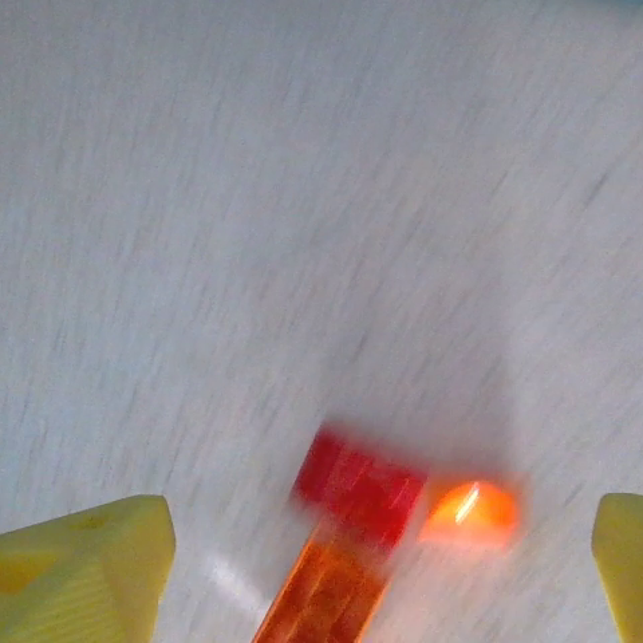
Input: Tell me how to nudge the arm so it's aiming right at the long orange brick near (326, 596). I need it in millimetres.
Output: 18 mm to the left, 90 mm down
Input: sideways move needed to align with the red brick near (359, 485), in millimetres?
Output: 7 mm to the left
Input: how far is the red brick near (359, 485) in front of gripper along the direction its pointing
I need it in millimetres.
Output: 75 mm
Input: Along the gripper's forward direction, how far do the fingertips have left to the long orange brick near (326, 596), in millimetres?
Output: 51 mm
